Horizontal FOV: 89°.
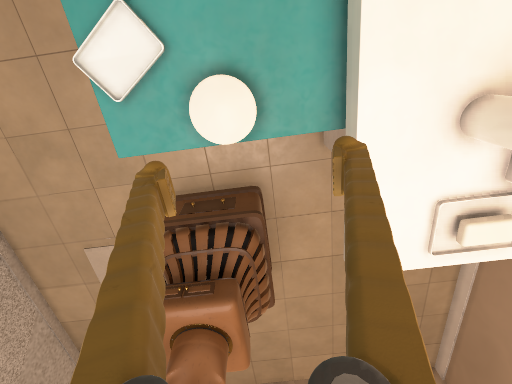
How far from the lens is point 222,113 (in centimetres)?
46.9

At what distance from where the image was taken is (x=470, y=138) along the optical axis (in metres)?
0.460

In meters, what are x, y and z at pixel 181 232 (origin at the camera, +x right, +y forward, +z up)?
(-0.306, 1.065, -0.166)

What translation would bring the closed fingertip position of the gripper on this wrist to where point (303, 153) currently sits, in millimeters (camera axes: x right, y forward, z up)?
(249, 1103, 178)

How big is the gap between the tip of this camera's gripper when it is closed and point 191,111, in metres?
0.294

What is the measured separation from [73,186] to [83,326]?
111.6 cm

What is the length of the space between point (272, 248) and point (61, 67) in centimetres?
138.8

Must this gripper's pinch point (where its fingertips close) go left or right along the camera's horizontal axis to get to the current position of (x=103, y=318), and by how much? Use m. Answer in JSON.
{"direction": "left", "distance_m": 0.044}

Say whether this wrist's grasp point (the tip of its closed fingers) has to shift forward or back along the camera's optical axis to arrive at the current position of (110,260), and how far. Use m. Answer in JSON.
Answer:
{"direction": "back", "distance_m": 0.123}

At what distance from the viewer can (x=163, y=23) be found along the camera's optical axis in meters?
0.447

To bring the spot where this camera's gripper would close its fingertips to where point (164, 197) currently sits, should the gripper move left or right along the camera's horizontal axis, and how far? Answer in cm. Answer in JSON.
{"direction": "left", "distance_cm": 6.5}

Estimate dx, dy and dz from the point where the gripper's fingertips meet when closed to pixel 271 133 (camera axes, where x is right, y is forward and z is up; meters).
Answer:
(0.036, 0.297, 0.100)

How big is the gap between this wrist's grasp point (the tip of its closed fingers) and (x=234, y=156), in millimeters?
1121

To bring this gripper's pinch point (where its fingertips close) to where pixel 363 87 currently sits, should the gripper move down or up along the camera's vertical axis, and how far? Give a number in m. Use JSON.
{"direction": "up", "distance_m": 0.150}

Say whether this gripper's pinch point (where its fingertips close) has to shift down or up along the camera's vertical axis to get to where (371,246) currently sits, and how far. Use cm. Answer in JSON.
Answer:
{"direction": "down", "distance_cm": 4.0}

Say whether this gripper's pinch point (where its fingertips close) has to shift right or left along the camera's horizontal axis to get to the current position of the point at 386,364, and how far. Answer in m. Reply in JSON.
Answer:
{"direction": "right", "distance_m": 0.034}

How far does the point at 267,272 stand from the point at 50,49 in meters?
1.376

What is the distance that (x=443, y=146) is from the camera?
46.5 centimetres

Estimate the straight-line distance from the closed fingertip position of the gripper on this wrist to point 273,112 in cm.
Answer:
31.4

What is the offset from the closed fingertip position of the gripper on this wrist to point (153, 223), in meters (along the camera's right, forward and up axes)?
(-0.053, -0.088, -0.037)
